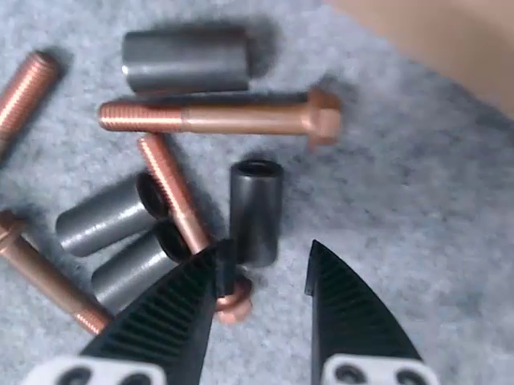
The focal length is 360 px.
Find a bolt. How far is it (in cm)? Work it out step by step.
Position in the image: (315, 118)
Opposite edges: (108, 130), (341, 114)
Size in pixels = sqrt((341 - 108)^2 + (130 - 114)^2) = 234 px
Real size ≈ 7.3 cm
Distance from the camera = focal length * real size / size in pixels = 360 * 7.3 / 234 = 11.2 cm
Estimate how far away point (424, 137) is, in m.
0.123
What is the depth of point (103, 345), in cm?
8.3
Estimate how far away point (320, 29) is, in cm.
11.0
